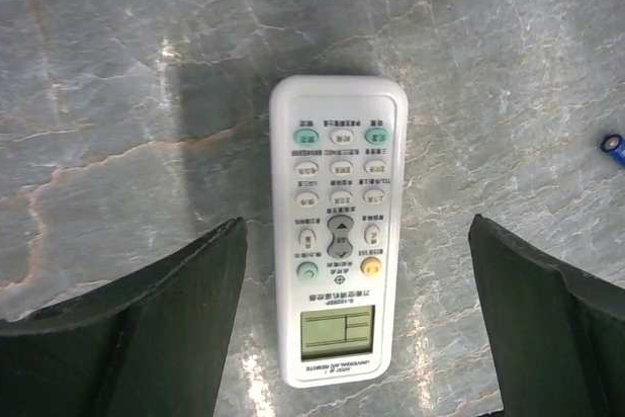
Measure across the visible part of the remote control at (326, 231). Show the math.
Real size ≈ 4.7 cm
Opposite edges: (274, 231), (398, 231)
Size in pixels = 398 - 274 = 124 px
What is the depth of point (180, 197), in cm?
17.0
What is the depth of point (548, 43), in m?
0.182
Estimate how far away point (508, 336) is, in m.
0.113
